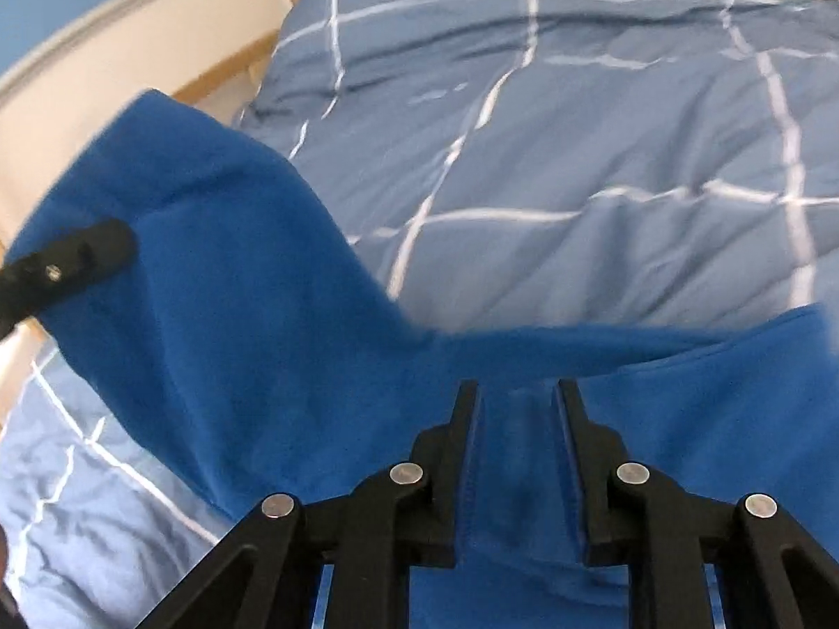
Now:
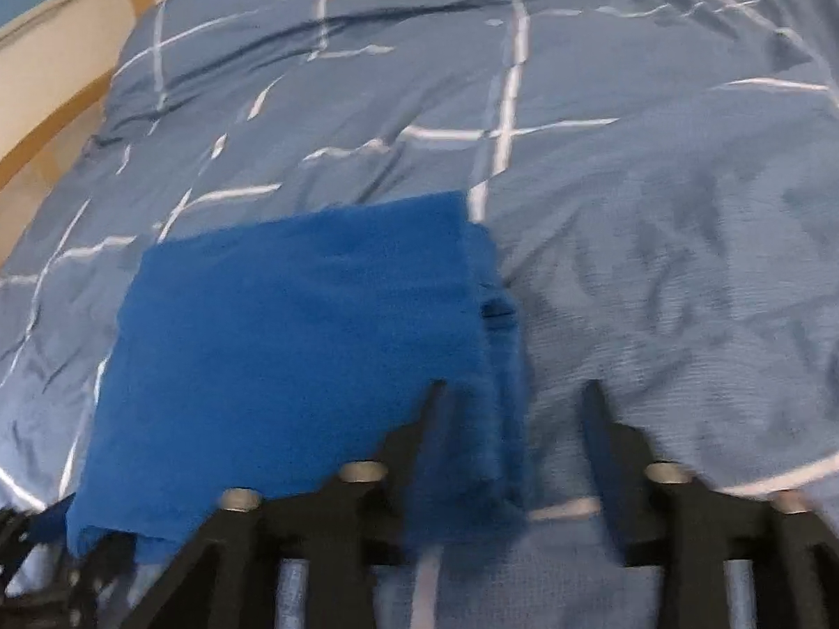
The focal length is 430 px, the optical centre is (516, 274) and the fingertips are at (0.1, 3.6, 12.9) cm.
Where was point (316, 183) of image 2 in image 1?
[631, 235]
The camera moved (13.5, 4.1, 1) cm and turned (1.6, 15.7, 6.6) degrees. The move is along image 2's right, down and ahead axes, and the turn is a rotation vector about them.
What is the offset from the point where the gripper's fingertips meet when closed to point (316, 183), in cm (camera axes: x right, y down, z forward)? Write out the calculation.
Match in image 1: (631, 235)
Lens distortion: too large to triangulate
Estimated depth: about 27.8 cm
Right of the camera: about -14.3 cm
Down from the camera: about -6.5 cm
From the fingertips = (right, down, depth) - fingertips = (-14.3, -6.5, 27.8) - (0.1, 3.6, 12.9) = (-14.4, -10.1, 14.9) cm
Between the fingers? no
